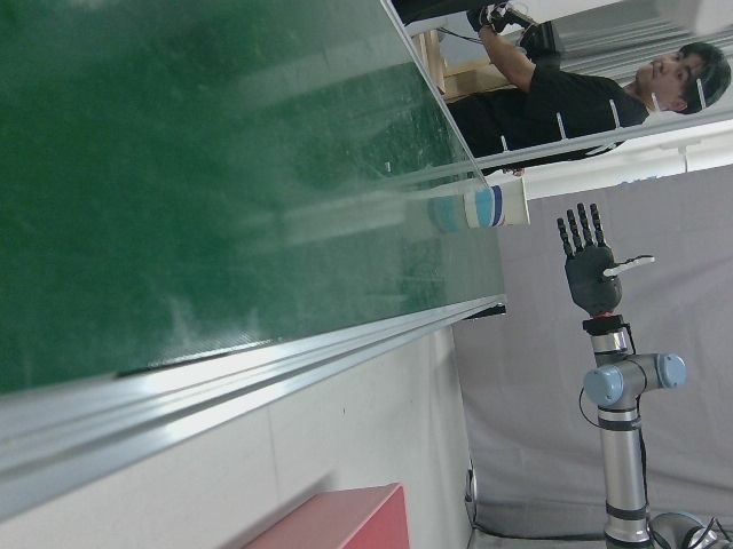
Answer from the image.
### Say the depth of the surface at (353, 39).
Approximately 0.322 meters.

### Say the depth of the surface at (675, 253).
Approximately 1.459 meters.

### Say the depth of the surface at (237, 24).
Approximately 0.183 meters.

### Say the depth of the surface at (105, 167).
Approximately 0.117 meters.

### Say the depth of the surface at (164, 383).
Approximately 0.127 meters.

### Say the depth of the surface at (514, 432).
Approximately 1.586 meters.

